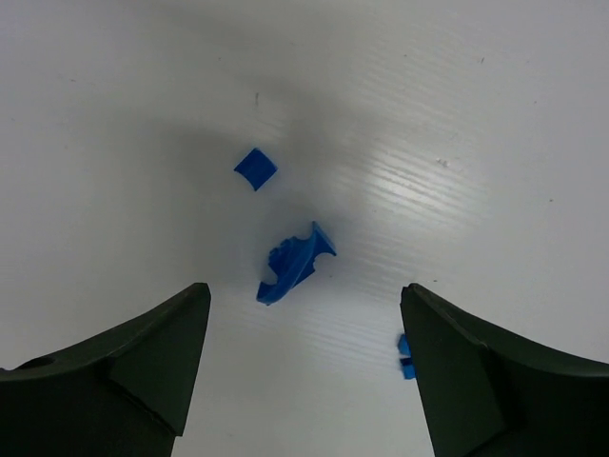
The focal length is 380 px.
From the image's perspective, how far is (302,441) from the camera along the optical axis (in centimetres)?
25.0

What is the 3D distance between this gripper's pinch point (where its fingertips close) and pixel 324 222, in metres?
0.06

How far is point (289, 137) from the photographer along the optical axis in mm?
192

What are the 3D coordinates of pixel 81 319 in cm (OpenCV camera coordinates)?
(-13.6, 5.1, 22.0)

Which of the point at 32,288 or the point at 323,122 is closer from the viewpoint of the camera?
the point at 323,122

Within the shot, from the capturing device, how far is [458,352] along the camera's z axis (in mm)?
93

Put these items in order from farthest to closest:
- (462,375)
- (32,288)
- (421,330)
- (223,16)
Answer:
(32,288), (223,16), (421,330), (462,375)

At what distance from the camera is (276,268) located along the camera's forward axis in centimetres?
20.9

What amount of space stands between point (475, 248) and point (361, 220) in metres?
0.07

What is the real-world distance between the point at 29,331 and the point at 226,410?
0.423 feet

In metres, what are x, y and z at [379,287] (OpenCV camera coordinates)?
(0.039, 0.031, 0.218)

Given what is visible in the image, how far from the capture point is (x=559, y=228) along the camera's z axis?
209mm

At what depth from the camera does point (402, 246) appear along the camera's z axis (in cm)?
21.0

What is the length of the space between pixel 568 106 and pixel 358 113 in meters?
0.11

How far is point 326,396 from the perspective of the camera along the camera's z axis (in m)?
0.24

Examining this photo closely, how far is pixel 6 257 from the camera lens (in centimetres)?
20.7

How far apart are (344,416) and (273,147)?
0.18 m

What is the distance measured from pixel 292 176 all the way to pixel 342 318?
3.51 inches

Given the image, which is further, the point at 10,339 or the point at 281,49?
the point at 10,339

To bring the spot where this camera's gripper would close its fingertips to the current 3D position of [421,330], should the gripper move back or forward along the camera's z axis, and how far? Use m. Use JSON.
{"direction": "back", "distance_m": 0.026}

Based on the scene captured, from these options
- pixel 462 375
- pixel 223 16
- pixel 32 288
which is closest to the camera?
pixel 462 375

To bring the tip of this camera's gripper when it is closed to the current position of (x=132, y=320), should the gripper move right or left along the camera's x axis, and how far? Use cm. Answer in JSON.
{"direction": "left", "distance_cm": 4.5}

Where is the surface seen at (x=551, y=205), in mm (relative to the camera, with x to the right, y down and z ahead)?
(133, -16, 205)

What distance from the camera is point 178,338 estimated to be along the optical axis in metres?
0.11

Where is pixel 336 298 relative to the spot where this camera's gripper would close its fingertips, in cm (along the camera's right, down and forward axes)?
(1.7, 1.7, 7.0)

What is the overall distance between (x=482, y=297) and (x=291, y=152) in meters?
0.14
